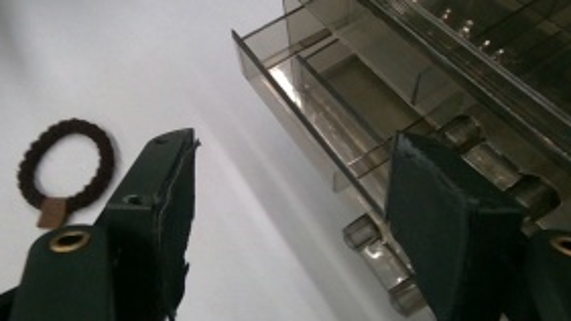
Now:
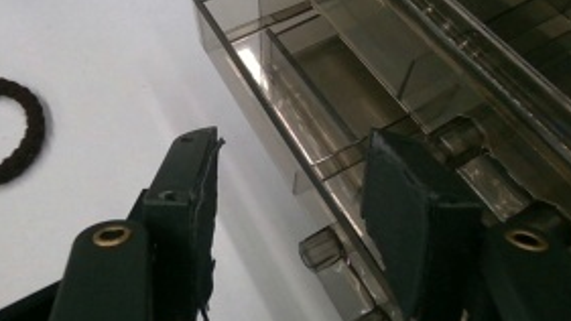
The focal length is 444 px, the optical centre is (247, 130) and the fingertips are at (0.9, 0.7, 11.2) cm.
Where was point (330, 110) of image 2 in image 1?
[357, 118]
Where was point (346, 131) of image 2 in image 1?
[373, 134]
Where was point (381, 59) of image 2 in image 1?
[393, 73]
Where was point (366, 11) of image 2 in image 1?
[376, 32]
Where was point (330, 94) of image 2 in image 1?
[356, 104]
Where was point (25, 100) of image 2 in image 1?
[95, 135]
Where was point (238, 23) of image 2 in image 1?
[272, 52]
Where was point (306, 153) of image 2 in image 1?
[341, 157]
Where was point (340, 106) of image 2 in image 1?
[366, 114]
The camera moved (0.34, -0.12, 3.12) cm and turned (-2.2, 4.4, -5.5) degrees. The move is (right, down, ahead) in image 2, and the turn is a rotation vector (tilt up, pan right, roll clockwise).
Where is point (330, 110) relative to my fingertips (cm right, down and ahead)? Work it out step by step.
Same point in image 1: (357, 118)
Lens distortion: small
Without the rotation = (357, 118) rotated by (2.2, -4.4, 5.5) degrees = (323, 110)
Shift in x = 323 - 330 = -7 px, too small to triangulate
Estimated depth: about 17.2 cm
Right of the camera = (x - centre x) * depth / focal length = (330 - 247) * 17.2 / 444 = 3.2 cm
Down from the camera = (y - centre y) * depth / focal length = (110 - 130) * 17.2 / 444 = -0.8 cm
Offset = (right, down, depth) - fingertips = (3.2, -0.8, 17.2) - (0.9, 0.7, 11.2) = (2.3, -1.5, 6.0) cm
Between the fingers? no
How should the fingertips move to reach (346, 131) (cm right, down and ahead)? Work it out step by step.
Same point in image 1: (373, 134)
Lens distortion: small
Without the rotation = (373, 134) rotated by (2.2, -4.4, 5.5) degrees = (337, 127)
Shift in x = 337 - 346 = -9 px, too small to triangulate
Estimated depth: about 16.8 cm
Right of the camera = (x - centre x) * depth / focal length = (346 - 247) * 16.8 / 444 = 3.7 cm
Down from the camera = (y - centre y) * depth / focal length = (131 - 130) * 16.8 / 444 = 0.0 cm
Offset = (right, down, depth) - fingertips = (3.7, 0.0, 16.8) - (0.9, 0.7, 11.2) = (2.8, -0.7, 5.6) cm
Between the fingers? no
